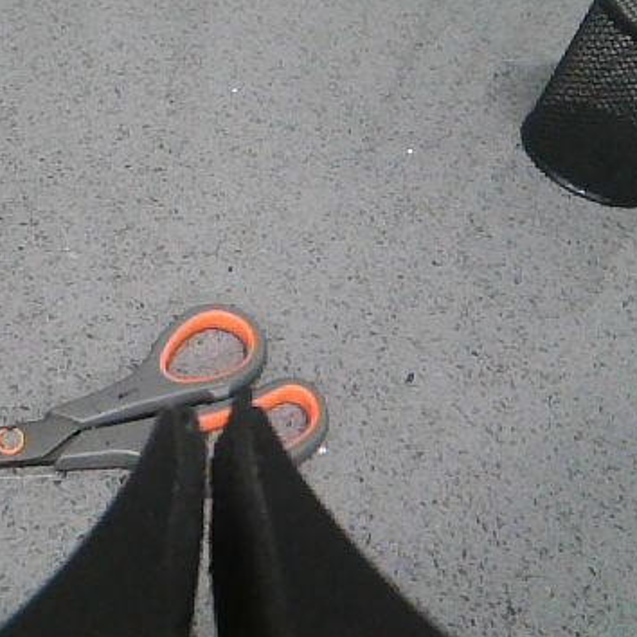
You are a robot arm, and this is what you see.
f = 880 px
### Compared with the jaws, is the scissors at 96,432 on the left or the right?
left

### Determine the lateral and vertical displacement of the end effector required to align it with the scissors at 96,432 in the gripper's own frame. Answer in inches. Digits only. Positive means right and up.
[-1.6, -4.5]

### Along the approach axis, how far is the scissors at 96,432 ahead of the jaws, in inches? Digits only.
7.1

